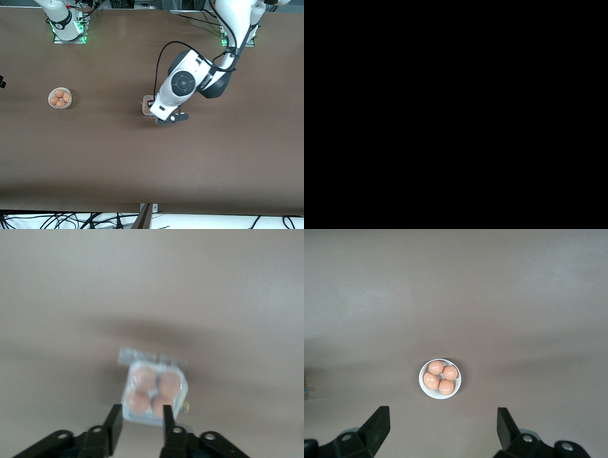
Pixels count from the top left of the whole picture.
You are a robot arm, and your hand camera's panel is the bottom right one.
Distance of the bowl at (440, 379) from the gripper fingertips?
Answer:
Around 37.9cm to the bowl at (440, 379).
